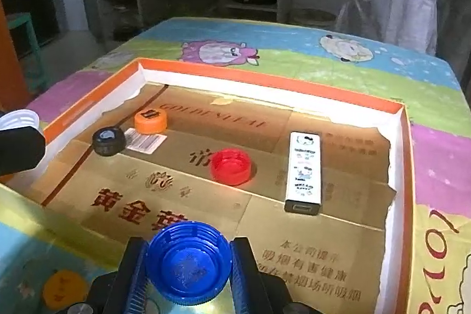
**can you tell me if the orange cap @ 149,121 is down or up from the blue bottle cap @ 189,255 in the picture?
Options: down | up**
up

**In the image, should the red cap @ 229,166 move up or down to reach the blue bottle cap @ 189,255?
Options: down | up**
down

**To bring the orange cap @ 149,121 to the red cap @ 229,166, should the robot move it toward the left or the right side of the image?
Options: right | left**
right

**If the gripper fingers can only open to 0.6 inches, is the red cap @ 229,166 narrow enough to fit between them?
Options: Yes | No**
No

**Thinking about the blue bottle cap @ 189,255, would the red cap @ 229,166 need to go farther away from the camera or closer to the camera to end up in the same spot?
Options: farther | closer**
closer

**With the camera as the reference point, is the orange cap @ 149,121 closer or farther than the blue bottle cap @ 189,255?
Options: farther | closer**
farther

